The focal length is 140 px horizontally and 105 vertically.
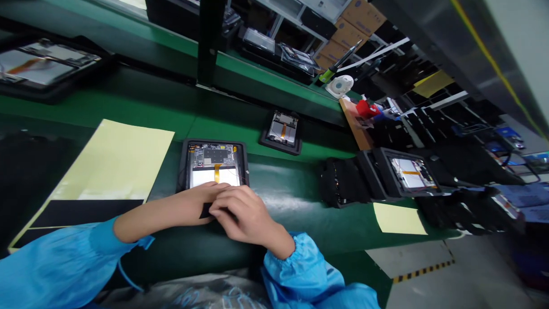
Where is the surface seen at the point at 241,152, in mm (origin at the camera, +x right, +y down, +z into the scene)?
(-96, -8, 397)

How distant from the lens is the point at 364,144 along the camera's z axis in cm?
73.2

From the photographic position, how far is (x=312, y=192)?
1.534 ft

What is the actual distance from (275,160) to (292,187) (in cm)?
12.4

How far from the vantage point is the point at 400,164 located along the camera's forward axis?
377mm

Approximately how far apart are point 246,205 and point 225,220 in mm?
42

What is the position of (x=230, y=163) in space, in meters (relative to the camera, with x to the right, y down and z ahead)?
(-0.115, 0.030, 0.363)

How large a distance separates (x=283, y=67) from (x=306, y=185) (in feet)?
2.652

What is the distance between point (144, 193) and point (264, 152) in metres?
0.314

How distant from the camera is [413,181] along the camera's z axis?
37.3 cm

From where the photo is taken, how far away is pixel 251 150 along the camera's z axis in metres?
0.440

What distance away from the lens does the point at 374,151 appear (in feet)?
1.250

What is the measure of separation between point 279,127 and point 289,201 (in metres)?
0.335

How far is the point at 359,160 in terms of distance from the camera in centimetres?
37.5

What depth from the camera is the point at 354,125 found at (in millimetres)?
815

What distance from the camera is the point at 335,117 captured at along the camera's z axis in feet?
2.882

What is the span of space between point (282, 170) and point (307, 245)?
25.0 cm

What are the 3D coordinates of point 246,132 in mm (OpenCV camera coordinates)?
(-95, -99, 461)
